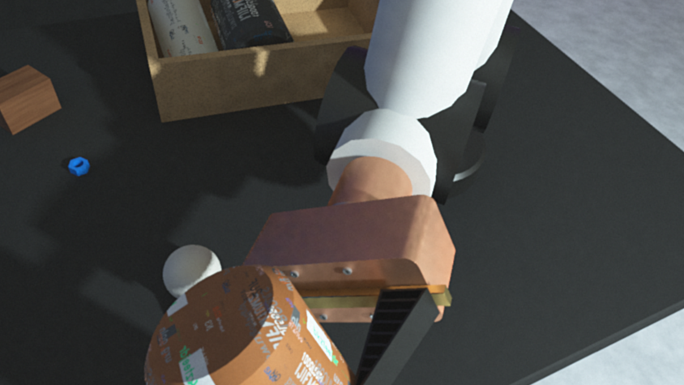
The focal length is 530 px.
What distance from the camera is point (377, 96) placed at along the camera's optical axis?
36.9cm

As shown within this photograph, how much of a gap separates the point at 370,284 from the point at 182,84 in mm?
370

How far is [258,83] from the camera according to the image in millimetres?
593

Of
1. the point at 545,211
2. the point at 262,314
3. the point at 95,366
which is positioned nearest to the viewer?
the point at 262,314

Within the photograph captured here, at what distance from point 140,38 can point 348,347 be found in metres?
0.495

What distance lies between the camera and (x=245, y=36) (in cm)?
57.9

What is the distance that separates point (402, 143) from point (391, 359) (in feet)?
0.482

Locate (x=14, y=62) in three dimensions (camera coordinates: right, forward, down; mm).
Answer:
(-392, 633, -155)

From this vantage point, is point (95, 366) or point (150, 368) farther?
point (95, 366)

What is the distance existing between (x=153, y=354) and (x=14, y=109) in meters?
0.447

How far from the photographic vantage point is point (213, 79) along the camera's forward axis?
569 mm

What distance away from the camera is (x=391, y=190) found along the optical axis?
33.3cm

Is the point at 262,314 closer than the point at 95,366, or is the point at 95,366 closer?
the point at 262,314

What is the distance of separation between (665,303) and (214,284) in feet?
1.441

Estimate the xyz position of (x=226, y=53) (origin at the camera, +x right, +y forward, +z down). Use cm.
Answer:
(-12.1, 55.7, -14.7)

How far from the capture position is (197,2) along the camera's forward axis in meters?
0.623

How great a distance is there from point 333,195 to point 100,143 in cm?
33.7

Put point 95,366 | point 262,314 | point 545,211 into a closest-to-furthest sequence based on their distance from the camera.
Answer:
1. point 262,314
2. point 95,366
3. point 545,211

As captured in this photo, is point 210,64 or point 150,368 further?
point 210,64

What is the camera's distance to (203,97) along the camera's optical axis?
0.581 m

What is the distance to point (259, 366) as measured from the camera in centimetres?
19.1

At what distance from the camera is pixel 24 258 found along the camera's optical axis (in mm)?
458

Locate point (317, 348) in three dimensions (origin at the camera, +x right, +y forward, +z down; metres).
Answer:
(-0.010, 0.217, 0.064)
